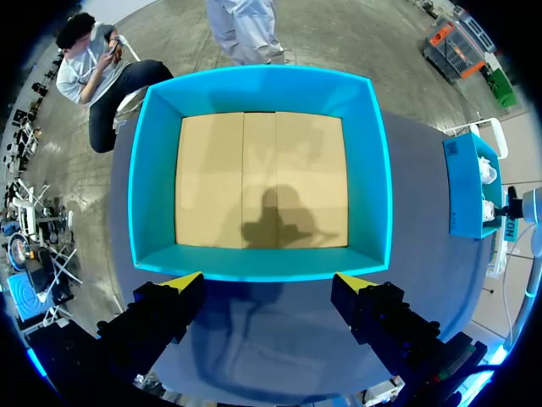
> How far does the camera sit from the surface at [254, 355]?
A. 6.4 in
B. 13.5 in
B.
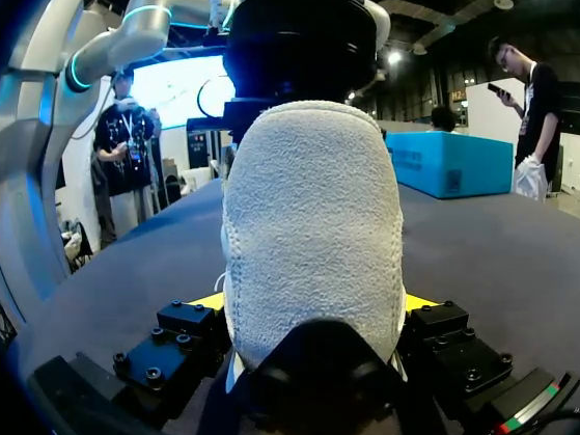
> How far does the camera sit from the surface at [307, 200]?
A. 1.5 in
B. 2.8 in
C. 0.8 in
B.
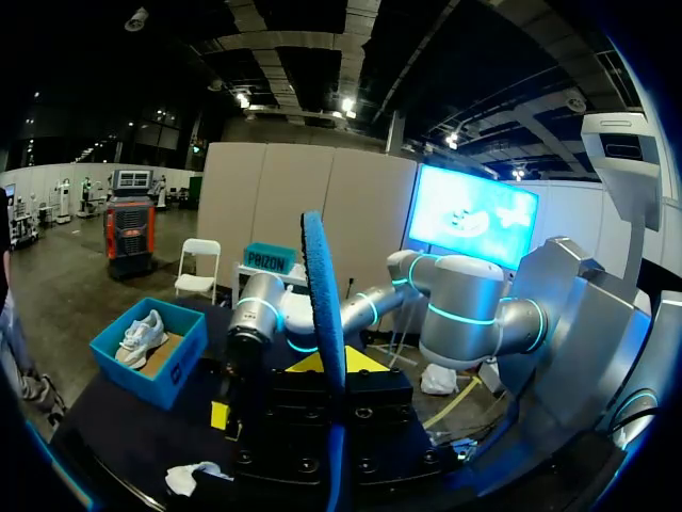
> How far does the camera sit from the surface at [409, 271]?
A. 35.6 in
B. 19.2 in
B.
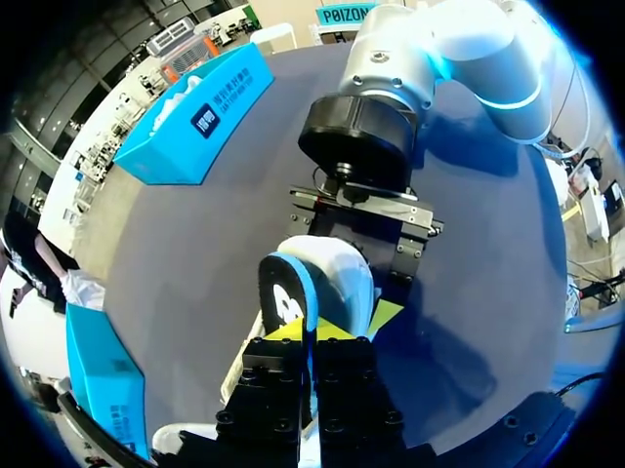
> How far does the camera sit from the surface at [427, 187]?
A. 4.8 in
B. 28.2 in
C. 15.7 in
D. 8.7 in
D.
